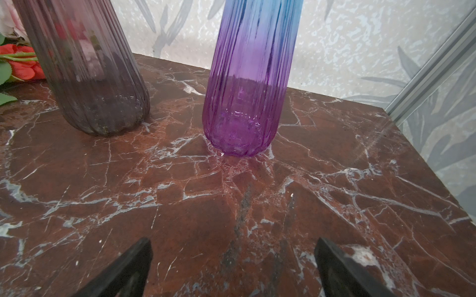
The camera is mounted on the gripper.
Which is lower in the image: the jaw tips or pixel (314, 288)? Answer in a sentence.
Pixel (314, 288) is lower in the image.
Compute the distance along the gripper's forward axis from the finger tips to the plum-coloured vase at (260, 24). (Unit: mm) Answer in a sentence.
It's 112 mm.
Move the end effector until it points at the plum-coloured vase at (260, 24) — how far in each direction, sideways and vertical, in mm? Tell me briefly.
Approximately 27 mm right and 113 mm up.
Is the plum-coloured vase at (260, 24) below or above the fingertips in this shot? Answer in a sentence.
In the shot, the plum-coloured vase at (260, 24) is above the fingertips.
